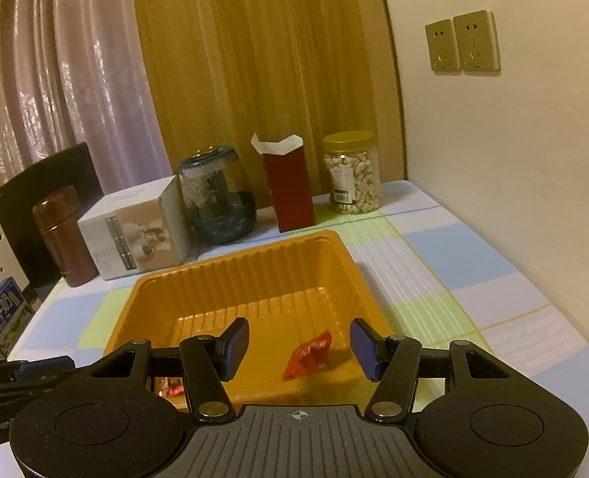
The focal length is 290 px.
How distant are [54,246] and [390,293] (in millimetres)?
616

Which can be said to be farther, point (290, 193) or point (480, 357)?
point (290, 193)

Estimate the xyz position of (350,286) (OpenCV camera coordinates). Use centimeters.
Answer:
(5.3, 4.5, 27.6)

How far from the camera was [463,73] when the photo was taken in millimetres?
333

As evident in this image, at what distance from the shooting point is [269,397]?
0.599 ft

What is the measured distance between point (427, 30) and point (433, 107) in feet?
0.47

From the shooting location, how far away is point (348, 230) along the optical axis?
1.611 feet

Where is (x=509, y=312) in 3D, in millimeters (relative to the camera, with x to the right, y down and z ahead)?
(242, 80, 261)

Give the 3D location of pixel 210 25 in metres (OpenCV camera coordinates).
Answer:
(-0.164, -0.419, 0.448)

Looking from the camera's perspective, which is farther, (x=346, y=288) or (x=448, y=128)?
(x=448, y=128)

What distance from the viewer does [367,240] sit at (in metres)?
0.45

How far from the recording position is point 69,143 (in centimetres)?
117.8

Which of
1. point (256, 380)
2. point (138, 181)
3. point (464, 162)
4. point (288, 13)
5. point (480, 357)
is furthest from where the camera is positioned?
point (138, 181)

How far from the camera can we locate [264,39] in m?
0.48

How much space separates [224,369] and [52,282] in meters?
1.04

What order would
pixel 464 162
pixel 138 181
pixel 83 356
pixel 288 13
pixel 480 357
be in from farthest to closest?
pixel 138 181 > pixel 288 13 > pixel 464 162 > pixel 83 356 > pixel 480 357

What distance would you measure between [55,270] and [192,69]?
768 millimetres

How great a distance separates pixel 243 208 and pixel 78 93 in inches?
55.55

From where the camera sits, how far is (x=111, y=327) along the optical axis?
375mm

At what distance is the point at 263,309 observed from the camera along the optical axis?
35.9 centimetres

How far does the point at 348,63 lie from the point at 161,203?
0.44 meters

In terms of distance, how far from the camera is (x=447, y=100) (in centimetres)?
40.1
